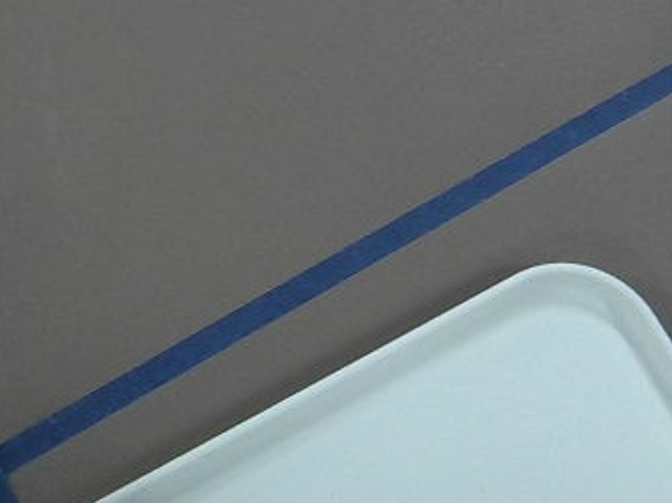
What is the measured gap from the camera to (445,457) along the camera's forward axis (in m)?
0.31

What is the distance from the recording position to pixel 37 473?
31.7 cm

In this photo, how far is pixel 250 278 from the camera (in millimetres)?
329

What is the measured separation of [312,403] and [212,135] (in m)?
0.10

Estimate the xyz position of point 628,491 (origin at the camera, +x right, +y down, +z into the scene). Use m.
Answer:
(0.095, 0.078, 0.311)

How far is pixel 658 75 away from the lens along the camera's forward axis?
0.34 metres

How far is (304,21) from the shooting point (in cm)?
35.0

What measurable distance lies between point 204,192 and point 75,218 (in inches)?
1.83

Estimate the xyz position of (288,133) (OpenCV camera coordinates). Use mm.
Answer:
(-17, -43, 341)

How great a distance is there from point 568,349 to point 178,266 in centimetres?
13.8

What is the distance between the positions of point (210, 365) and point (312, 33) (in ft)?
0.42

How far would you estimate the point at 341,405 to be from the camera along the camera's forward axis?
31.7 centimetres

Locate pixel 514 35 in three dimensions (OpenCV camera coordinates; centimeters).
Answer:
(6.7, -8.2, 34.8)

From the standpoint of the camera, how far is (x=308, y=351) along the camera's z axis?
0.32m

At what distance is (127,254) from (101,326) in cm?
2.6

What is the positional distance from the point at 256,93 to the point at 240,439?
0.12m

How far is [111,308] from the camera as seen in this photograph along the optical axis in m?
0.33

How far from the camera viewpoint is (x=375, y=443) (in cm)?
31.5

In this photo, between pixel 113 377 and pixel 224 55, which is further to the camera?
pixel 224 55

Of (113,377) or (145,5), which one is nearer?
(113,377)
